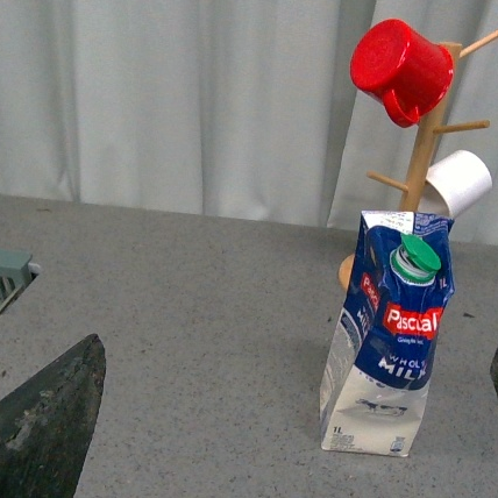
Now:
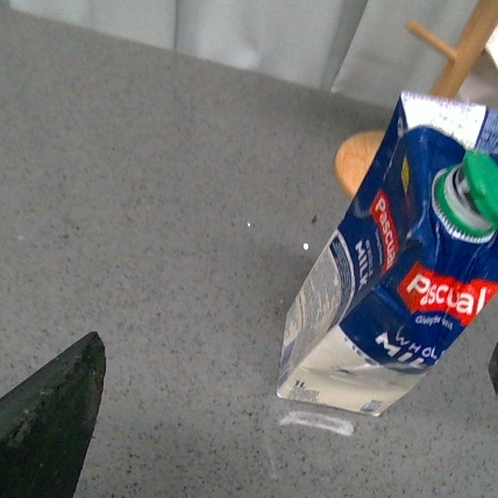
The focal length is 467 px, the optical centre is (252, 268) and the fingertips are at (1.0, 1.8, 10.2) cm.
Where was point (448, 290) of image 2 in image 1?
[415, 320]
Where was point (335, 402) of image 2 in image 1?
[368, 445]
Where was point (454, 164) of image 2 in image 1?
[400, 244]
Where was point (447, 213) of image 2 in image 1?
[401, 271]
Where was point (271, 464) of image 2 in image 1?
out of view
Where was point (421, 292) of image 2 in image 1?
[395, 319]
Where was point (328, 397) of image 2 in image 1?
[362, 441]
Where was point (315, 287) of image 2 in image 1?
[336, 355]
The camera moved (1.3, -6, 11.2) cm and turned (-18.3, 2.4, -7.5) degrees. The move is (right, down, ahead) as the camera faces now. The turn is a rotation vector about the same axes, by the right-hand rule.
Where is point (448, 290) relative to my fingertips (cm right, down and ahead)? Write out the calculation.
Match in image 1: (415, 320)
Lens distortion: small
With the camera's turn undone = (415, 320) rotated by (18.3, -2.4, 7.5) degrees = (396, 190)
Disparity in y = 190 − 290 = -100 px
Pixels from centre = 190 − 268 = -78 px
Depth = (focal length × move down − pixels from centre × move ahead) ÷ disparity = (467 × (-6) − (-78) × 11.2) ÷ (-100) = (-2802 − (-873.6)) ÷ (-100) = -1928.4 ÷ (-100) = 19.3 cm
Right of the camera = (x − centre x) × depth ÷ focal length = (448 − 252) × 19.3 ÷ 467 = 8.1 cm
Down from the camera = (y − centre y) × depth ÷ focal length = (290 − 268) × 19.3 ÷ 467 = 0.9 cm
From the fingertips = (right, down, depth) − fingertips = (8.1, 0.9, 19.3) − (1.0, 1.8, 10.2) = (7.1, -0.9, 9.1) cm
Would closing now pinch that exact spot? no
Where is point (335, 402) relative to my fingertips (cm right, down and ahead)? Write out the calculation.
Match in image 1: (368, 445)
Lens distortion: small
With the camera's turn undone = (368, 445) rotated by (18.3, -2.4, 7.5) degrees = (327, 299)
Disparity in y = 299 − 402 = -103 px
Pixels from centre = 299 − 268 = 31 px
Depth = (focal length × move down − pixels from centre × move ahead) ÷ disparity = (467 × (-6) − 31 × 11.2) ÷ (-103) = (-2802 − 347.2) ÷ (-103) = -3149.2 ÷ (-103) = 30.6 cm
Right of the camera = (x − centre x) × depth ÷ focal length = (335 − 252) × 30.6 ÷ 467 = 5.4 cm
Down from the camera = (y − centre y) × depth ÷ focal length = (402 − 268) × 30.6 ÷ 467 = 8.8 cm
From the fingertips = (right, down, depth) − fingertips = (5.4, 8.8, 30.6) − (1.0, 1.8, 10.2) = (4.4, 7.0, 20.4) cm
Would closing now pinch that exact spot? no
